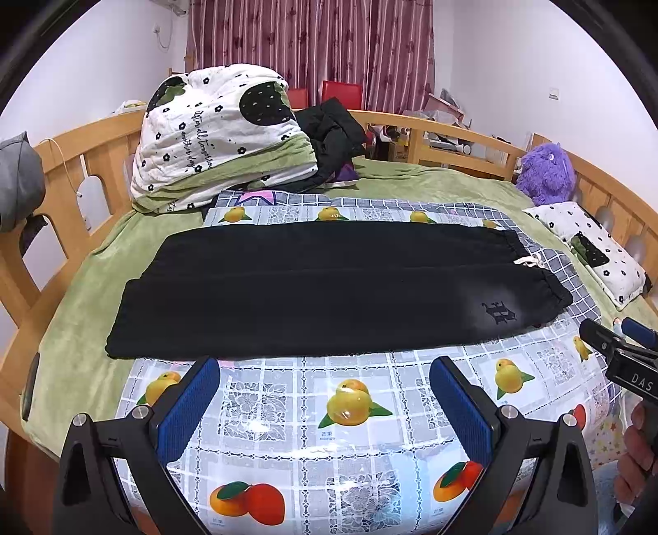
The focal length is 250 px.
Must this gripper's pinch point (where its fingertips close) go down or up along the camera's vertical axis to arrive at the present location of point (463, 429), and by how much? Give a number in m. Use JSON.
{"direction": "down", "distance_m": 0.019}

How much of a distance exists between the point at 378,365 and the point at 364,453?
12.3cm

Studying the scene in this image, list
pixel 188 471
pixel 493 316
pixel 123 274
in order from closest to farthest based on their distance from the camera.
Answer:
pixel 188 471
pixel 493 316
pixel 123 274

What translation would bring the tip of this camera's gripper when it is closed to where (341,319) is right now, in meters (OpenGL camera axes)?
(0.024, -0.013, -0.234)

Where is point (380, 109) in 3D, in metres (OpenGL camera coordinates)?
(0.532, 1.704, -1.968)

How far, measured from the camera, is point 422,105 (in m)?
1.931

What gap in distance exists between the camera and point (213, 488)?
0.615ft

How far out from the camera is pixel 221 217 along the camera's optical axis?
0.605 m

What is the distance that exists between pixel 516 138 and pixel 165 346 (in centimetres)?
208.5

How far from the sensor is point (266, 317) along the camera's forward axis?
0.361 metres

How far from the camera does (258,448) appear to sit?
0.231 m

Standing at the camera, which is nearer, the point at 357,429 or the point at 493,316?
the point at 357,429

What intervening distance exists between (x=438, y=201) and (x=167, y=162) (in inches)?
35.55

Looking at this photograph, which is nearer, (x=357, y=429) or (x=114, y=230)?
(x=357, y=429)

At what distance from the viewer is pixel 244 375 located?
0.304 meters

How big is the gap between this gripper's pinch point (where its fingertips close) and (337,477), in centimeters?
18.5

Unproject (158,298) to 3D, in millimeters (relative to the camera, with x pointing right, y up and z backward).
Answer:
(-289, -22, -372)

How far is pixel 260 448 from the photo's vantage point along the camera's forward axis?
232 mm

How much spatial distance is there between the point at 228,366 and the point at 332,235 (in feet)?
1.152

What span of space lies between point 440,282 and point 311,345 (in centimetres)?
24.9

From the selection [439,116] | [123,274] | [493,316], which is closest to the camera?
[493,316]

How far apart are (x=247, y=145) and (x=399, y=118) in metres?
0.724

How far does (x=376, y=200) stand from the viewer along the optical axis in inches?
28.18

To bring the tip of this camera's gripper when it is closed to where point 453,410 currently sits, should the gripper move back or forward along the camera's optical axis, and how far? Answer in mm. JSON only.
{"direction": "back", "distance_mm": 47}

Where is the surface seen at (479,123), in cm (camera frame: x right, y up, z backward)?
(131.6, 138.9, -152.7)

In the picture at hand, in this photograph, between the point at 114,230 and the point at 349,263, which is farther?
the point at 114,230

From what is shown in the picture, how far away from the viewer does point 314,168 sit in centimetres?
71.9
